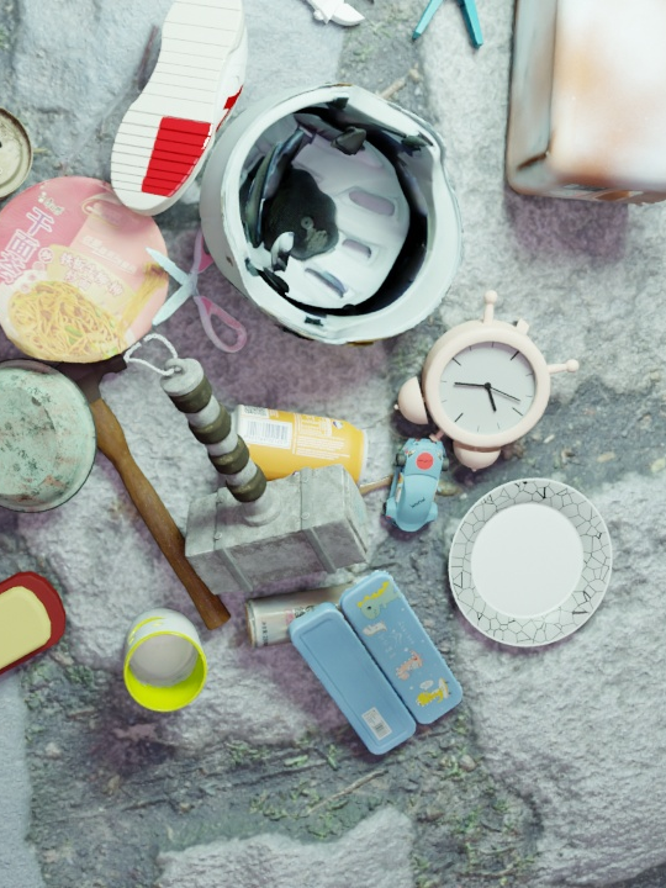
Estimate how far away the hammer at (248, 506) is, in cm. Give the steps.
Edges: (159, 334), (236, 592)
True size across the view ≈ 25.4 cm
Apparent size = √((236 − 159)² + (592 − 334)²) = 269 px
Focal length ≈ 1130 px
Distance = focal length × true size ÷ apparent size = 1130 × 25.4 ÷ 269 = 106.7 cm
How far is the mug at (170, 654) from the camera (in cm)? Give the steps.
Edges: (165, 608), (165, 712)
True size across the view ≈ 10.7 cm
Apparent size = 712 − 608 = 104 px
Distance = focal length × true size ÷ apparent size = 1130 × 10.7 ÷ 104 = 116.3 cm
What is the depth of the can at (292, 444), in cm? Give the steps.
Edges: (234, 428), (367, 447)
True size across the view ≈ 13.9 cm
Apparent size = √((367 − 234)² + (447 − 428)²) = 134 px
Distance = focal length × true size ÷ apparent size = 1130 × 13.9 ÷ 134 = 117.2 cm
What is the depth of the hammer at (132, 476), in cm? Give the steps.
Edges: (89, 362), (223, 624)
True size across the view ≈ 30.8 cm
Apparent size = √((223 − 89)² + (624 − 362)²) = 294 px
Distance = focal length × true size ÷ apparent size = 1130 × 30.8 ÷ 294 = 118.4 cm
